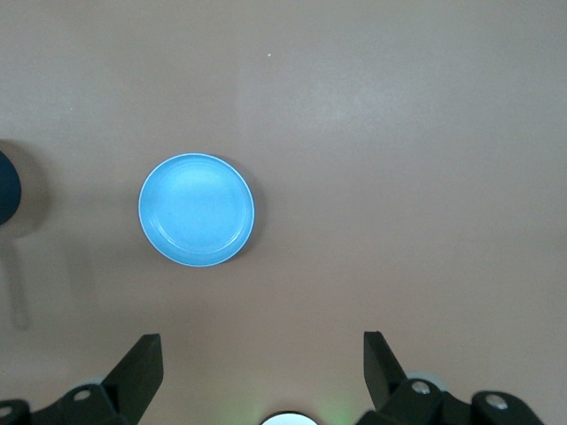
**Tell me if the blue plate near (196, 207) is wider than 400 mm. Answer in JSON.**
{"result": false}

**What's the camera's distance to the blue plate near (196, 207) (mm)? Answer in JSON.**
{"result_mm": 597}

